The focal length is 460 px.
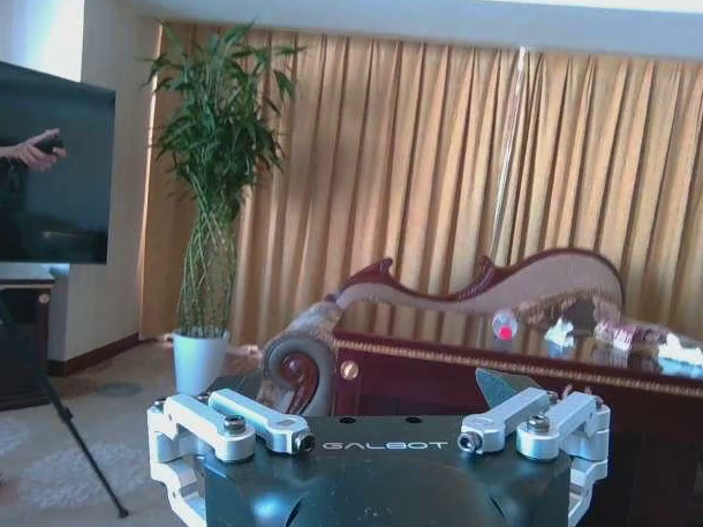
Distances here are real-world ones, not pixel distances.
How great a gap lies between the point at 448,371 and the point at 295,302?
7.643ft

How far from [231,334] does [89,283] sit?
3.287 ft

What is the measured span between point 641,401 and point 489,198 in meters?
2.249

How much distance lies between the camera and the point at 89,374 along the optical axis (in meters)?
2.724

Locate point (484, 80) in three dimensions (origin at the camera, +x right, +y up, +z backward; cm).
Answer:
(90.1, 124.1, -309.6)

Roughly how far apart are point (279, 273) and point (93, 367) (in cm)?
133.7

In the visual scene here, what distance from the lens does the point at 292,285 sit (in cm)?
331.7

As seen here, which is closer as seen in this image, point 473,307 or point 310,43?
point 473,307

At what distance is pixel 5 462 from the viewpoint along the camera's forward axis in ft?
5.852

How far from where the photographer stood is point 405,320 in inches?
51.43

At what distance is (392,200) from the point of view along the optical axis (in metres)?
3.201

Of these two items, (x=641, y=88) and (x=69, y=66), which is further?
(x=641, y=88)

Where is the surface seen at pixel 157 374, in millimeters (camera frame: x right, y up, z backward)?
(-1229, -701, -2842)

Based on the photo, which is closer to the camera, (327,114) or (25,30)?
(25,30)

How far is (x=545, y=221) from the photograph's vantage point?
10.379 feet

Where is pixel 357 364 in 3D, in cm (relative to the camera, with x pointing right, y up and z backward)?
(1.6, -25.0, -111.4)

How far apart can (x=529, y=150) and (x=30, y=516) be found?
10.668ft

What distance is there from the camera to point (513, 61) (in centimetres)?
306.8

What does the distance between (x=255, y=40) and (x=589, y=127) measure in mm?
2377

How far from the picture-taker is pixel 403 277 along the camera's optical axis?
321.6 cm

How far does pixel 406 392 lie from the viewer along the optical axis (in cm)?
110.6
